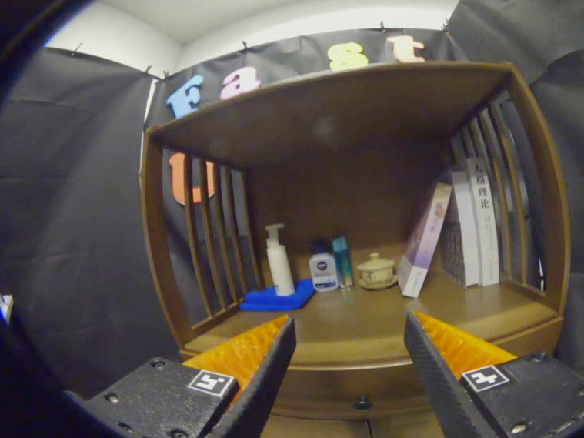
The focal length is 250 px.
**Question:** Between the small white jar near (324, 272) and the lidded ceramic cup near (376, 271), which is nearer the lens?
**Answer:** That's the lidded ceramic cup.

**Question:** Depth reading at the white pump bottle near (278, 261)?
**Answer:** 54.4 centimetres.

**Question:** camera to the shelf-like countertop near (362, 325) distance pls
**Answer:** It's roughly 33.5 centimetres from the lens.

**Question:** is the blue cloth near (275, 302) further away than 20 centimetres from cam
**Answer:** yes

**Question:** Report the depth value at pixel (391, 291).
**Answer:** Somewhere near 45.4 centimetres.

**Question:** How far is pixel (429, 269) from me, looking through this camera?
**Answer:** I'd estimate 50.3 centimetres.

